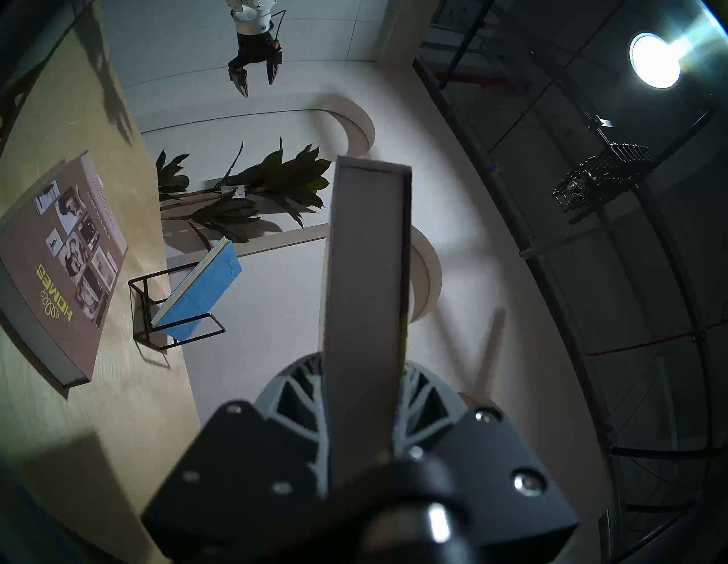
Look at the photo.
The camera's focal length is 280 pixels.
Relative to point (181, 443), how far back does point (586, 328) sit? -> Approx. 2.61 m.
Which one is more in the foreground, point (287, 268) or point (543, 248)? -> Point (287, 268).
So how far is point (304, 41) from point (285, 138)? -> Approx. 0.93 m.
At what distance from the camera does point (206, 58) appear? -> Approx. 1.91 m.
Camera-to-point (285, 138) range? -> Approx. 2.20 m.
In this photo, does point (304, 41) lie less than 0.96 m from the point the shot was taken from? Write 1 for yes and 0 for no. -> 0
